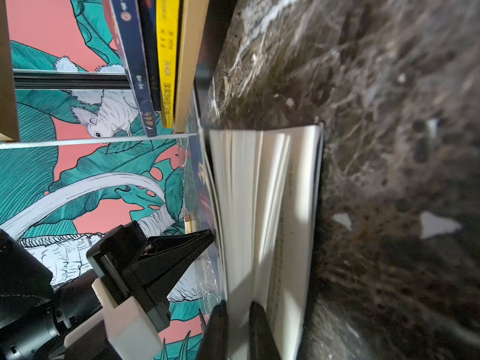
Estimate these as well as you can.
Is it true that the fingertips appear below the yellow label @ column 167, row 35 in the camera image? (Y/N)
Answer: Y
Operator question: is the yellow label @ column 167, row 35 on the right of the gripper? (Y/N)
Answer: N
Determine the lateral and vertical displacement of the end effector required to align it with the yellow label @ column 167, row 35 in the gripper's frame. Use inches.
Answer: 1.7in to the left / 4.4in up
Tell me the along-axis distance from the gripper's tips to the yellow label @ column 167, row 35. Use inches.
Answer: 3.7in
